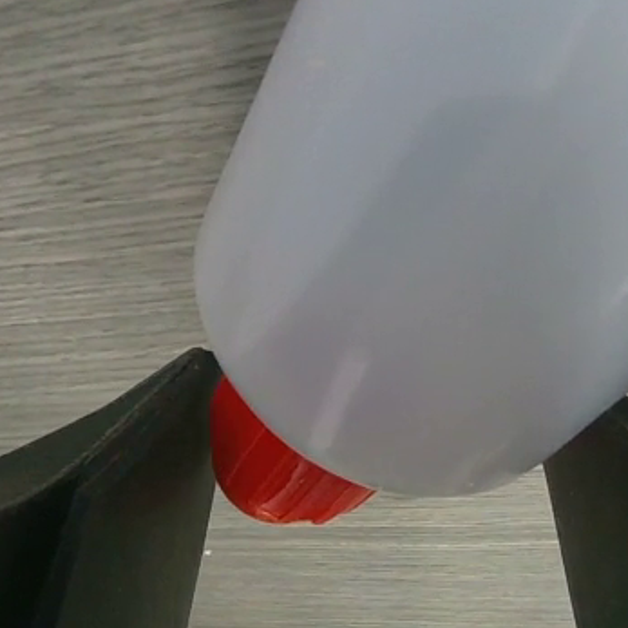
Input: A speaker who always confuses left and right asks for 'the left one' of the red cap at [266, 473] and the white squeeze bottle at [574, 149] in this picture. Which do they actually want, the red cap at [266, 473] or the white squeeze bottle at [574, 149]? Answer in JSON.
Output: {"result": "the white squeeze bottle"}
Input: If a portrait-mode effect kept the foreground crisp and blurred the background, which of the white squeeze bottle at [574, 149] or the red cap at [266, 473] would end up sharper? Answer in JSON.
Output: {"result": "the white squeeze bottle"}
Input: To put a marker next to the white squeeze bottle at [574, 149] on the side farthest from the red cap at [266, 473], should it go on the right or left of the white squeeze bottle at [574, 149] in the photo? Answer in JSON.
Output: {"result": "right"}
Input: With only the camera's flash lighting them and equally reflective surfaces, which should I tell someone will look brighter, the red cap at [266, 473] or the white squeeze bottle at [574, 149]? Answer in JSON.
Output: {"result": "the white squeeze bottle"}
